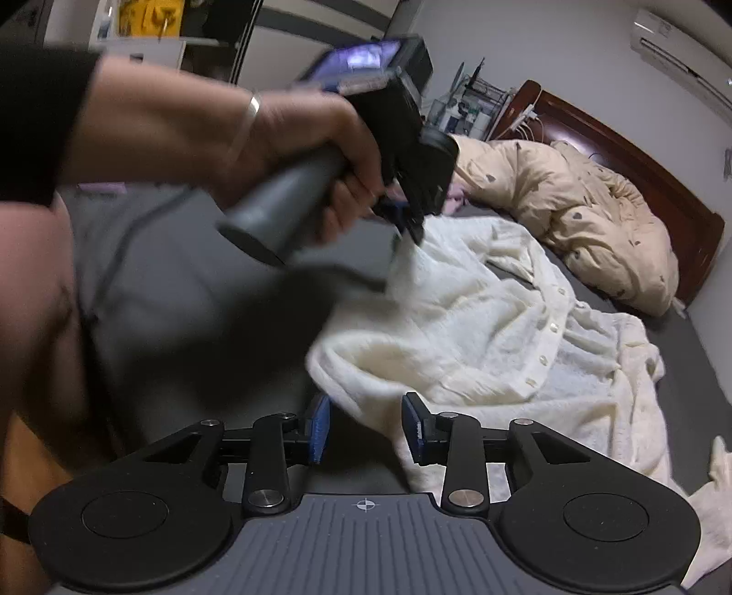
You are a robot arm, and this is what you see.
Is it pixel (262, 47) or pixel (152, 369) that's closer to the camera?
It looks like pixel (152, 369) is nearer.
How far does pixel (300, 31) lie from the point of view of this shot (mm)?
It's 1433mm away.
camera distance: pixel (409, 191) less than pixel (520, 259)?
yes
